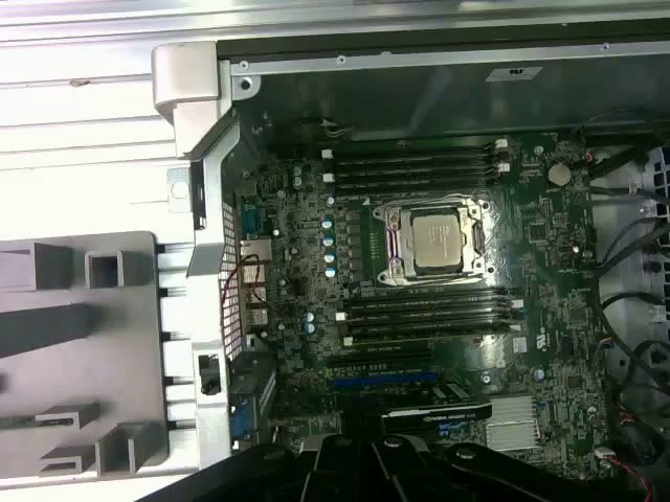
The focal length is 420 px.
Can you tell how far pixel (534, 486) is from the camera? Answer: 9.8 cm
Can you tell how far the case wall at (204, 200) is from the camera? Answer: 22.2 cm
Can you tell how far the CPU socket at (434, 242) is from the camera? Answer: 35.3 cm
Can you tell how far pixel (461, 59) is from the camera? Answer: 21.4 cm
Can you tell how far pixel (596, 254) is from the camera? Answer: 36.1 cm
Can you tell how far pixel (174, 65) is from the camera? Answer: 21.0 cm
